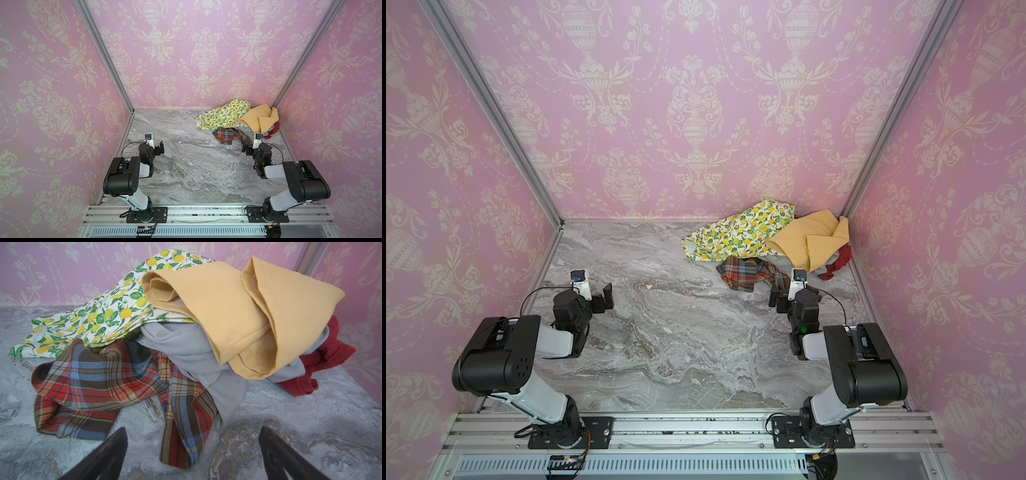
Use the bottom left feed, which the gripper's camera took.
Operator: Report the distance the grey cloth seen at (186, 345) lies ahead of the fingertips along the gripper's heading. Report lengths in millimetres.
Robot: 66 millimetres
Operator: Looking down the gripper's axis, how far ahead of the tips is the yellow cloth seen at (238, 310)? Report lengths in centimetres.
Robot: 6.9 centimetres
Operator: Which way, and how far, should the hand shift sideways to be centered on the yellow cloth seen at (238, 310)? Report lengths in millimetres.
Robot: right 45 millimetres
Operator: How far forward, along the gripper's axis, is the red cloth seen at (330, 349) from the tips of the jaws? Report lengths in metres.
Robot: 0.100 metres
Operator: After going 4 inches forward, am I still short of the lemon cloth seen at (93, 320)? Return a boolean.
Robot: true
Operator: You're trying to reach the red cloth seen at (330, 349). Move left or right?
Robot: right
